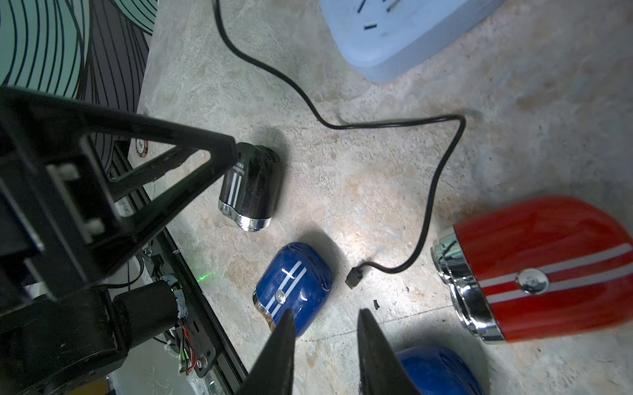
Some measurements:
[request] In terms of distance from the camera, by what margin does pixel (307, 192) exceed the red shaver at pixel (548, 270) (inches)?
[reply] Behind the red shaver at pixel (548, 270), at a greater camera distance, sits pixel (307, 192), by 3.9 in.
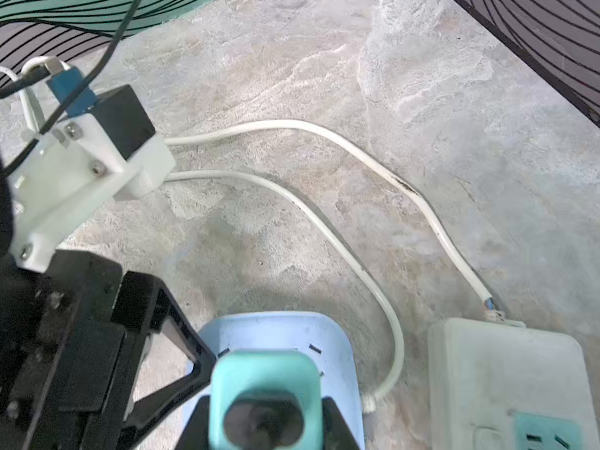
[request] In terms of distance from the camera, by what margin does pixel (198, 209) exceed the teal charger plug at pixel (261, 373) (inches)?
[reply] Behind the teal charger plug at pixel (261, 373), at a greater camera distance, sits pixel (198, 209), by 6.7 in.
